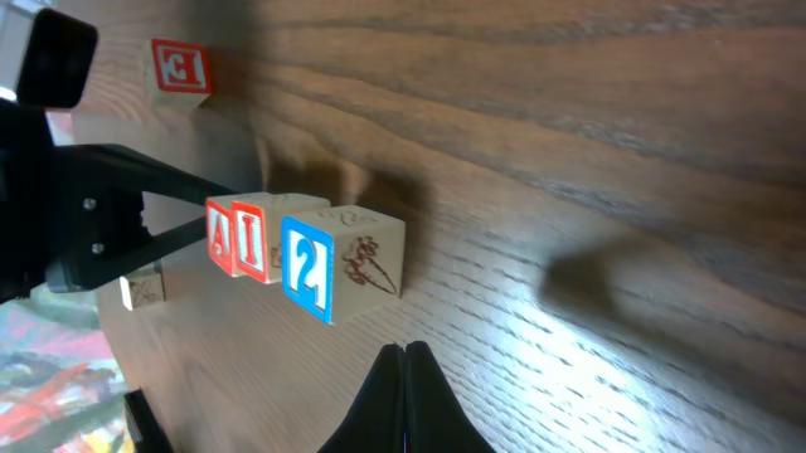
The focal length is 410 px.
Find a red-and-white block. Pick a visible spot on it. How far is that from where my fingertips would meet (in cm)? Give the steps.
Where the fingertips would meet: at (398, 374), depth ≈ 9.5 cm
Red-and-white block: at (174, 61), depth ≈ 22.8 cm
Forward = object depth − fingertip depth = 22.8 − 9.5 = 13.3 cm
Right of the fingertips ≈ -12.6 cm
Down from the fingertips ≈ -12.7 cm
Distance = √(forward² + right² + down²) = √(13.3² + (-12.6)² + (-12.7)²) = 22.3 cm
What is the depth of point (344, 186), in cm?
16.0
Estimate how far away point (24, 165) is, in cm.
16.8
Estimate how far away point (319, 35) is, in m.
0.158
